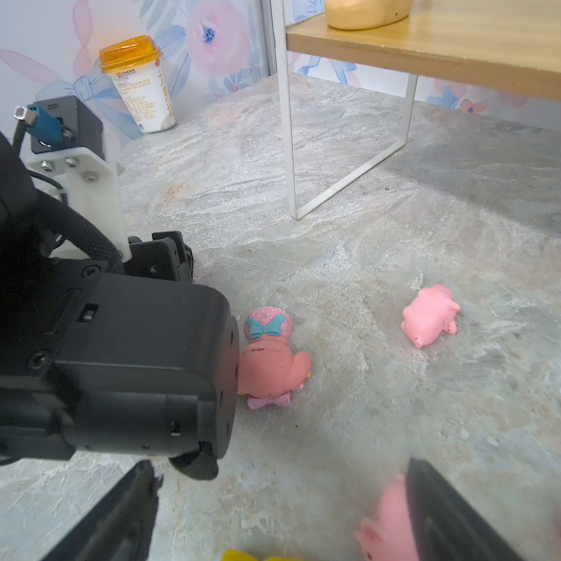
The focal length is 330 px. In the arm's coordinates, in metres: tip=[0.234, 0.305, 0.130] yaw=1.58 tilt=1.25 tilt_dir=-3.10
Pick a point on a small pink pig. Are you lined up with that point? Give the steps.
Small pink pig: at (432, 310)
Where the gripper would land if it went straight down: (310, 553)
Error right in the picture ≈ 0.095 m
Error up in the picture ≈ 0.126 m
Picture right, in the arm's axes = (cos(yaw), sin(yaw)) = (cos(1.58), sin(1.58)) = (-0.009, 1.000)
Picture up, in the arm's axes = (-sin(yaw), cos(yaw)) = (-1.000, -0.009)
Move = error right × picture right + error up × picture up = 0.095 × (-0.009, 1.000) + 0.126 × (-1.000, -0.009) = (-0.127, 0.094) m
New position = tip + move = (0.234, 0.305) + (-0.127, 0.094) = (0.107, 0.399) m
Length of the move = √((-0.127)² + 0.094²) = 0.158 m
Lined up (within 0.02 m)? 0.158 ≥ 0.02, so no
